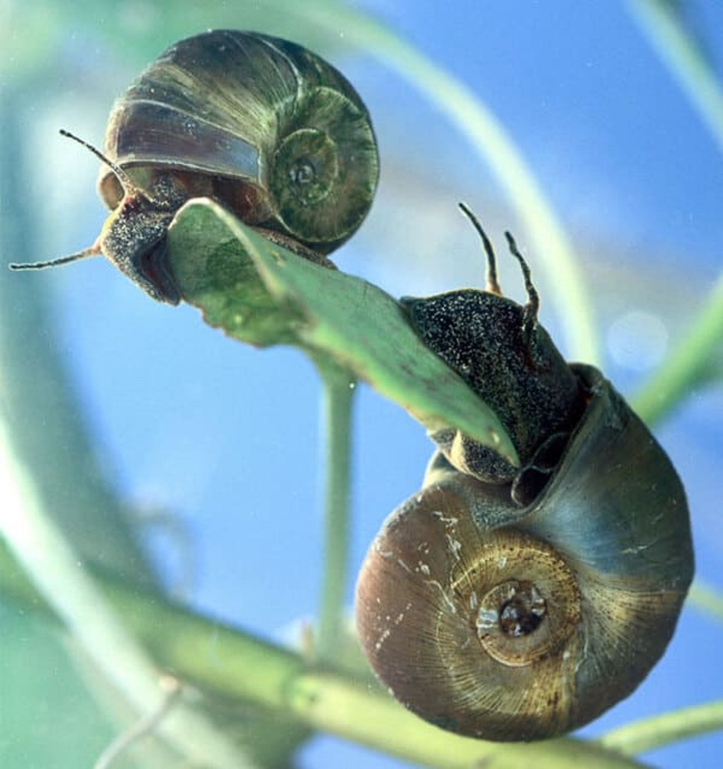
Does pixel column 661, row 152 appear closer to the camera than pixel column 423, row 505 in this picture?
No.
Could you check which is nearer to the camera, the spiral snail shell seen at column 529, row 572 or pixel column 262, row 302? Answer in a sentence.
Pixel column 262, row 302 is closer to the camera.
Would you say the dark green snail shell seen at column 253, row 134 sits under 20 cm away from the camera?
Yes.
